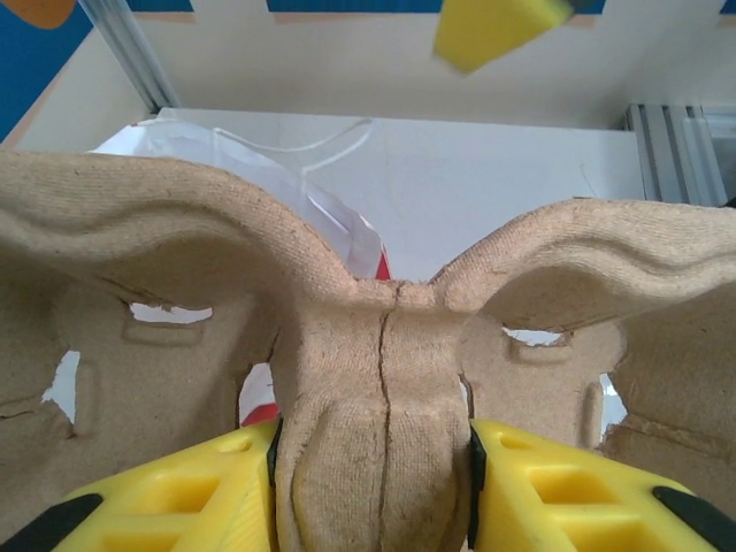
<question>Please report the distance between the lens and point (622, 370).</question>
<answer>0.119 meters</answer>
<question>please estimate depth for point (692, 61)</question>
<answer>0.559 meters</answer>
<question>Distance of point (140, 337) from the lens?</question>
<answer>0.099 meters</answer>
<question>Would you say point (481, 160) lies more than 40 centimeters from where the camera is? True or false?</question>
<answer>true</answer>
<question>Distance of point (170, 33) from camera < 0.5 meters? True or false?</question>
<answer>false</answer>
